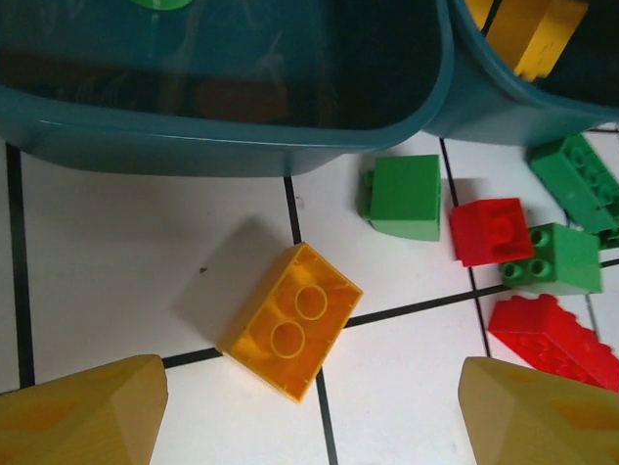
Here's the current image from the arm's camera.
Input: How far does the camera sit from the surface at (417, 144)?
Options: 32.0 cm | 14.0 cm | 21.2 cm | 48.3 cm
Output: 21.2 cm
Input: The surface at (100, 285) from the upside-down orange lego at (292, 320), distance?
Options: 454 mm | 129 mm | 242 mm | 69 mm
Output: 69 mm
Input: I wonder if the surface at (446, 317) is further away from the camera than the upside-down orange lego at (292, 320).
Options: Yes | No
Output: Yes
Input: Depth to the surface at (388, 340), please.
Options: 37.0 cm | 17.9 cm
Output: 17.9 cm
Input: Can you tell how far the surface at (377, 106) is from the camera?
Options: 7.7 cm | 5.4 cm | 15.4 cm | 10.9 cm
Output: 15.4 cm
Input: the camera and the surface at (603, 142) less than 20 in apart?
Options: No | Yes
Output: Yes
